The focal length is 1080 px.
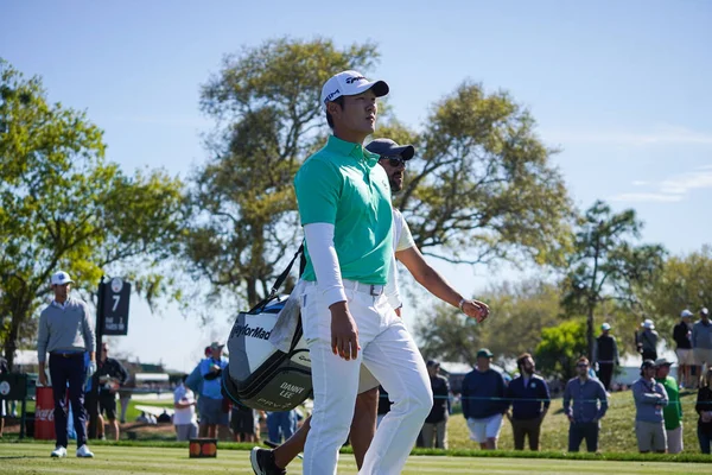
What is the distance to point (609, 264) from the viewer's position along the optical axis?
239 feet

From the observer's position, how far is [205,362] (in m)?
20.0

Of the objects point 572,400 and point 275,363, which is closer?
point 275,363

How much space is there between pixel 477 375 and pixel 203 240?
72.4 feet

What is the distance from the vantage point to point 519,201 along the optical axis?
133 feet

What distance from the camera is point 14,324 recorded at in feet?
133

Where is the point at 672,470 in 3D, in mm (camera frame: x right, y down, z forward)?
(3103, 2288, 10562)

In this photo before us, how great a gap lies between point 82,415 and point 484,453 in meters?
5.31

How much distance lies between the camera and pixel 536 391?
63.3 ft

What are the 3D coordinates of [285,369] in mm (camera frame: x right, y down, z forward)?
(-389, 730, 5938)

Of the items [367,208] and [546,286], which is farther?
[546,286]

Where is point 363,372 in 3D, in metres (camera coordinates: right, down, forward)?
(0.05, 0.80, 6.36)

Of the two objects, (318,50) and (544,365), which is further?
(544,365)

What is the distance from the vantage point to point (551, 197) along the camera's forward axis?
40812 mm

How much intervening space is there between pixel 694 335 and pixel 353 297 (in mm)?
21210

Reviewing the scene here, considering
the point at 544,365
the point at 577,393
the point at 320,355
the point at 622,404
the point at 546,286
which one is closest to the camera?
the point at 320,355

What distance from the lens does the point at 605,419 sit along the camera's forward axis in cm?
2805

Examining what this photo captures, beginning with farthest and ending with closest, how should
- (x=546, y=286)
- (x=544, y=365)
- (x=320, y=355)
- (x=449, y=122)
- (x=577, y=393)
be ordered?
(x=544, y=365), (x=546, y=286), (x=449, y=122), (x=577, y=393), (x=320, y=355)

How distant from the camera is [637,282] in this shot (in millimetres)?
72938

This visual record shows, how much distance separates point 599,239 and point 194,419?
54.8m

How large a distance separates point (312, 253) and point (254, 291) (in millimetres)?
35731

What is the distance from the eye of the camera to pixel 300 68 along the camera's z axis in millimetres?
41344

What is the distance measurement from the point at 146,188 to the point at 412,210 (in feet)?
35.2
